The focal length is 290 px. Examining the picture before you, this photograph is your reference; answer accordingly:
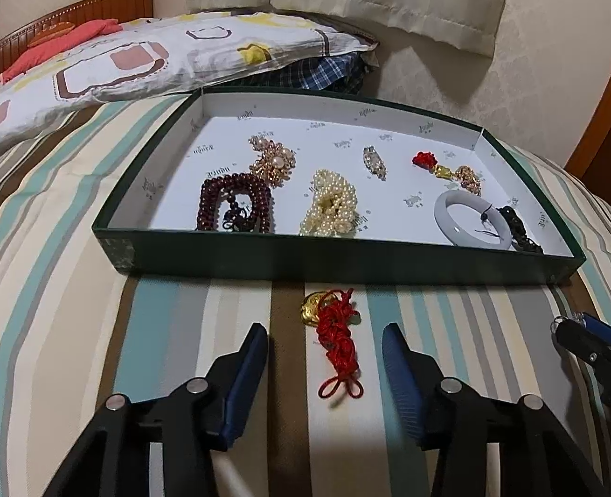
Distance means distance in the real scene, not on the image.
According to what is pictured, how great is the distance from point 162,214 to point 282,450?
0.507ft

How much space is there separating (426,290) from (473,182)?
150 mm

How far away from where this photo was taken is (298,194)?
0.198m

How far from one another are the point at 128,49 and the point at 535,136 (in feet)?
3.597

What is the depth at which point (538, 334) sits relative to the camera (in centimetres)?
13.8

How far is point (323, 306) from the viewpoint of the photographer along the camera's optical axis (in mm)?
132

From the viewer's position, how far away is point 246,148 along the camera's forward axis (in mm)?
235

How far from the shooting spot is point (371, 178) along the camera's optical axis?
0.223m

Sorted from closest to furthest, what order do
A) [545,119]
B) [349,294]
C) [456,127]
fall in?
[349,294] < [456,127] < [545,119]

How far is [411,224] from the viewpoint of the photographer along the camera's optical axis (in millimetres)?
191

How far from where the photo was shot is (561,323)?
128 mm

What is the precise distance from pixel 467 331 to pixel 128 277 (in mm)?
192

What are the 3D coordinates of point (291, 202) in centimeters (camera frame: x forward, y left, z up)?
(19.2, 1.0, 3.1)

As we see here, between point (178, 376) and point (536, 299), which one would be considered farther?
point (536, 299)

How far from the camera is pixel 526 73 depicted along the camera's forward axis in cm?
50.7

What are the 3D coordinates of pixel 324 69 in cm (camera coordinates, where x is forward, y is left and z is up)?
(69.2, -4.5, 49.9)

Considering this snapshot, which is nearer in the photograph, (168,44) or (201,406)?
(201,406)

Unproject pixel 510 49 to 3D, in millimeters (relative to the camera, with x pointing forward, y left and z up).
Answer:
(499, -554, 570)

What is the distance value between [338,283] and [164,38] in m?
0.762

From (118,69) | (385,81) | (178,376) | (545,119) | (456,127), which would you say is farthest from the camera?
(385,81)

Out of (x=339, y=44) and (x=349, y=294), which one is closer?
(x=349, y=294)

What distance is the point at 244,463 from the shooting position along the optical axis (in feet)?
0.291

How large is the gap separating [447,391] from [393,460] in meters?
0.055
